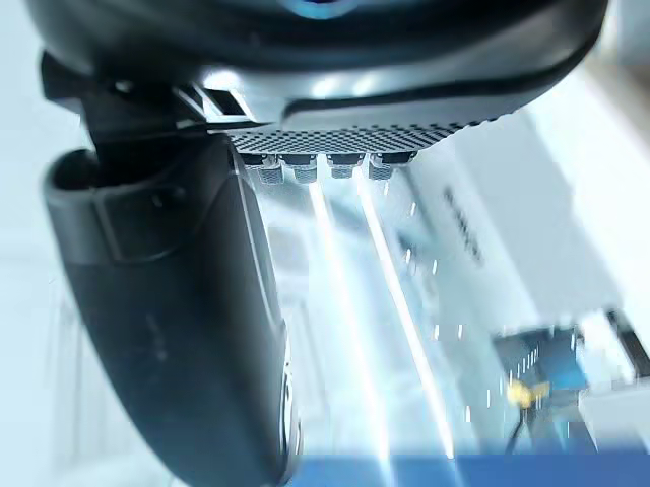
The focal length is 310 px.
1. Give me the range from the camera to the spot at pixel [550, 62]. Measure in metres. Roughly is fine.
0.05m
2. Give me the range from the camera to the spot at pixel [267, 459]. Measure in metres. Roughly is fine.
0.08m
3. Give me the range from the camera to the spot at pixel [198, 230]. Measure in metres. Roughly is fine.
0.05m
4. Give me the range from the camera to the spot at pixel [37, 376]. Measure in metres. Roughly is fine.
0.28m
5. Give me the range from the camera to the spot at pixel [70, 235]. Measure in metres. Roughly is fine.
0.05m
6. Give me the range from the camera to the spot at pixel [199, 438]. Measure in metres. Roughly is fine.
0.07m
